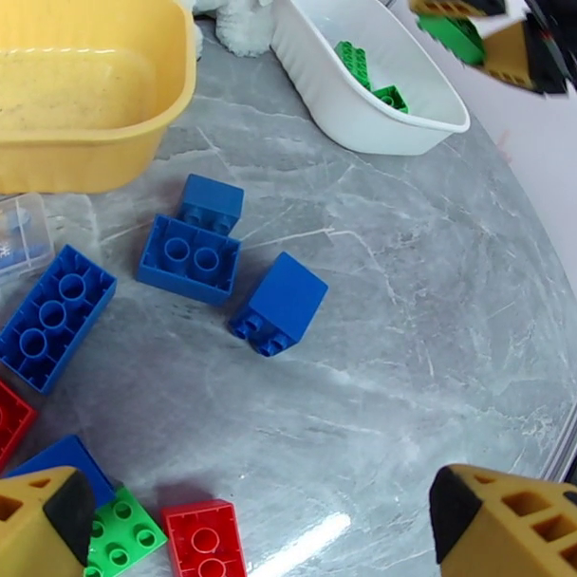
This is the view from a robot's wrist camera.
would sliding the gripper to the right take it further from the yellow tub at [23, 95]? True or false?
true
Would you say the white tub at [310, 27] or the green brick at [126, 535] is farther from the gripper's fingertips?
the white tub
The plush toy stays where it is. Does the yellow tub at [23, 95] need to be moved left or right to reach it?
right
